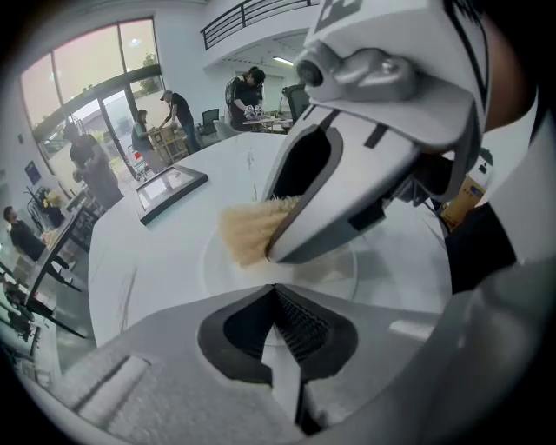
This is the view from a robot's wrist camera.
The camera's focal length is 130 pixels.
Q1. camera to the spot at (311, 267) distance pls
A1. Approximately 0.121 m

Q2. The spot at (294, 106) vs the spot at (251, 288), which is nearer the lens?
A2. The spot at (251, 288)

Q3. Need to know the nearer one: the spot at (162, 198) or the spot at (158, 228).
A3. The spot at (158, 228)

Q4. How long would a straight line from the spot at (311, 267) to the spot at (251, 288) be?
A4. Approximately 0.064 m

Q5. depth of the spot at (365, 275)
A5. Approximately 0.111 m

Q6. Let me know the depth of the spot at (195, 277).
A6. Approximately 0.120 m

